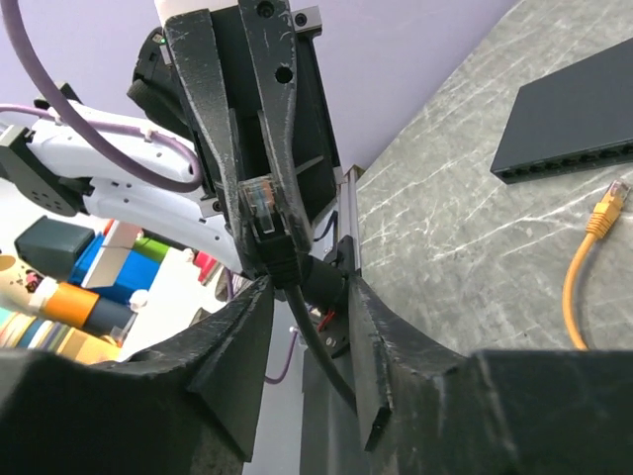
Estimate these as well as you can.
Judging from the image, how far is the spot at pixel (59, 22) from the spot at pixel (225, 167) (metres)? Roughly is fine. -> Approximately 0.64 meters.
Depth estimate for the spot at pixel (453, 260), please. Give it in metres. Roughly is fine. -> Approximately 0.39 meters.
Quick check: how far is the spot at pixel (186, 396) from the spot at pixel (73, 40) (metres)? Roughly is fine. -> Approximately 0.72 meters.
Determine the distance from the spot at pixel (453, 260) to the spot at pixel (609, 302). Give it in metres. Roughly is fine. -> Approximately 0.15 meters.
